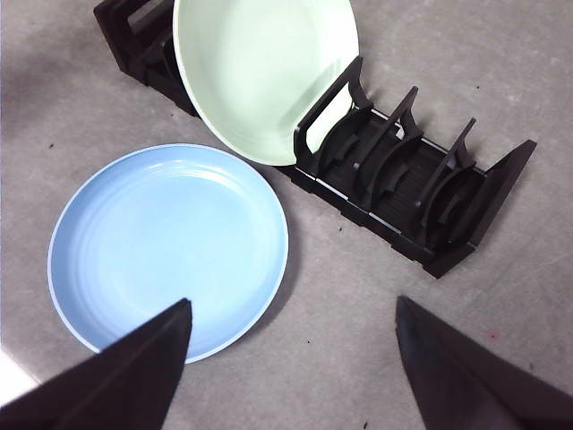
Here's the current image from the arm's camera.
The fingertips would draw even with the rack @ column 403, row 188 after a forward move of 0.272 m.
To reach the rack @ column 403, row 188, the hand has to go right.
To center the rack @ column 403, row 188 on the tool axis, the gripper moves 0.107 m to the right and 0.048 m down.
